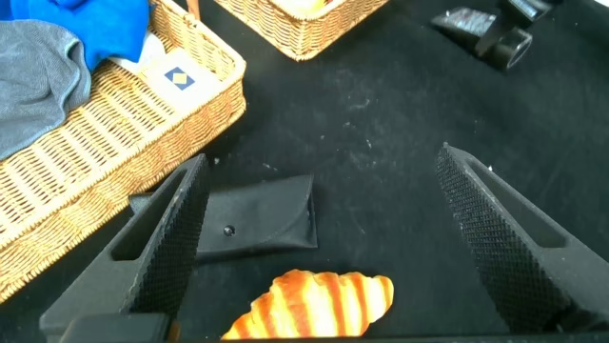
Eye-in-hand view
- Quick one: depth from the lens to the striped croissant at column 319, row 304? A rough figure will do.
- The estimated depth of the striped croissant at column 319, row 304 from the camera is 0.24 meters.
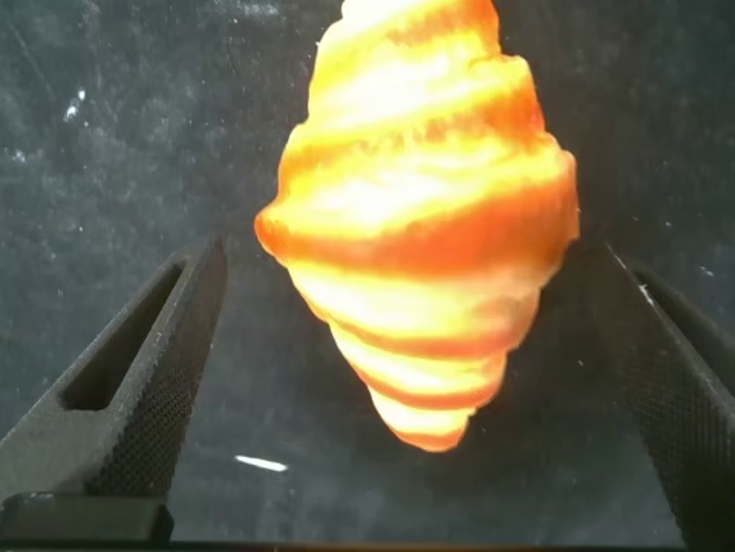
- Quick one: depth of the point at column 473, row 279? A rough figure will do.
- The estimated depth of the point at column 473, row 279 from the camera is 0.11 meters.
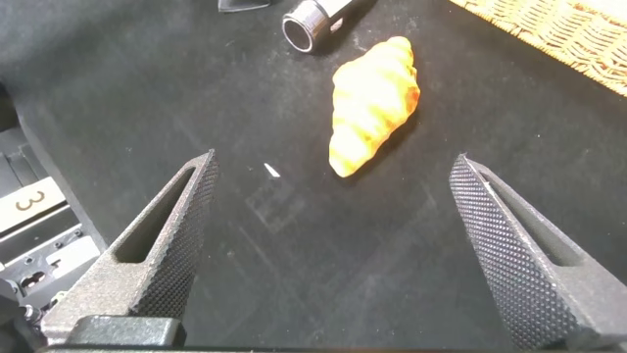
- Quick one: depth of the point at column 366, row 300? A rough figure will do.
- The estimated depth of the point at column 366, row 300 from the camera is 0.28 meters.
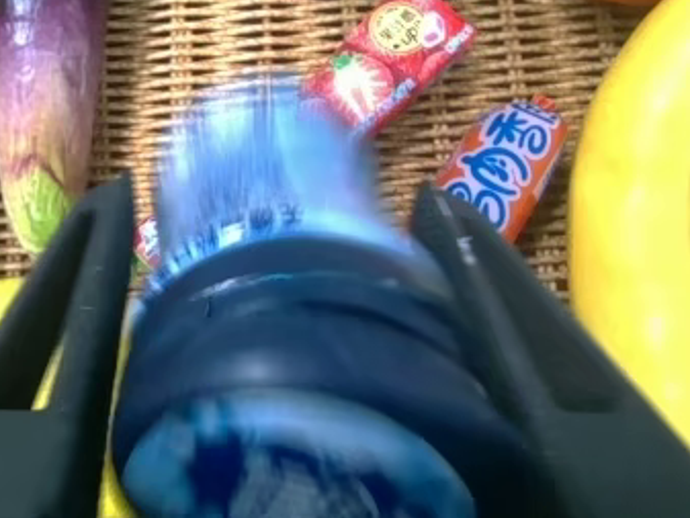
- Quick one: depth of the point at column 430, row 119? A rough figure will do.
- The estimated depth of the point at column 430, row 119 from the camera is 0.23 meters.
